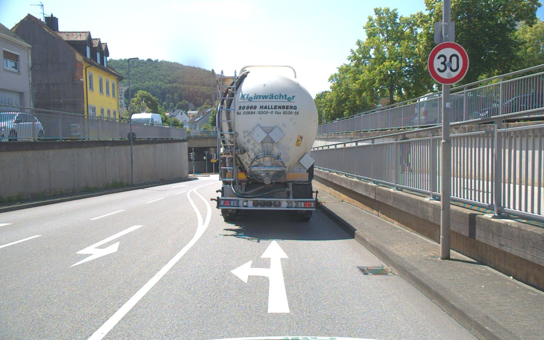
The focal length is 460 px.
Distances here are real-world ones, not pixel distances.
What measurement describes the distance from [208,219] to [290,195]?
133 inches

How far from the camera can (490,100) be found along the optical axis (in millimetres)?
13733

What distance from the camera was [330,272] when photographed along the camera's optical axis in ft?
22.1

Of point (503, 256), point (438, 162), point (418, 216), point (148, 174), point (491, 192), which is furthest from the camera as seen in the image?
point (148, 174)

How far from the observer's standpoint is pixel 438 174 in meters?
8.47

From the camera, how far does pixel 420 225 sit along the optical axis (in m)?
9.24

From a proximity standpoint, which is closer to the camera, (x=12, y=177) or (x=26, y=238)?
(x=26, y=238)

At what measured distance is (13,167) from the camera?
56.6ft

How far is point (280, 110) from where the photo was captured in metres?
10.5

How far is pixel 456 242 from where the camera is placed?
7.46m

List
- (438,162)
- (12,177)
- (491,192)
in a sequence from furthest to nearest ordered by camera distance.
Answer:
1. (12,177)
2. (438,162)
3. (491,192)

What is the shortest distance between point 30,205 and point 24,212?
1352mm

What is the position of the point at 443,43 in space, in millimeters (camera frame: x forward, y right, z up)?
(6609, 2415, 1701)

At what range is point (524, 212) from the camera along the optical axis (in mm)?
5599

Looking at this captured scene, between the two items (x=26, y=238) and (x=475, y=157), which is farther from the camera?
(x=26, y=238)

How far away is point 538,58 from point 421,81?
493 inches

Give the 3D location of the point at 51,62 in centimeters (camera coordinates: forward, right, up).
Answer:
(4413, -2166, 966)

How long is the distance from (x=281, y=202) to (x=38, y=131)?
1373 centimetres

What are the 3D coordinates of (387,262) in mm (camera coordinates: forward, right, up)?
(7368, 1783, -1461)

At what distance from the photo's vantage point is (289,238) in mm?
9916

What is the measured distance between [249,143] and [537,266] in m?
6.58

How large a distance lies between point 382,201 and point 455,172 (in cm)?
461

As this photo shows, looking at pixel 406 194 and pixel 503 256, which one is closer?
pixel 503 256
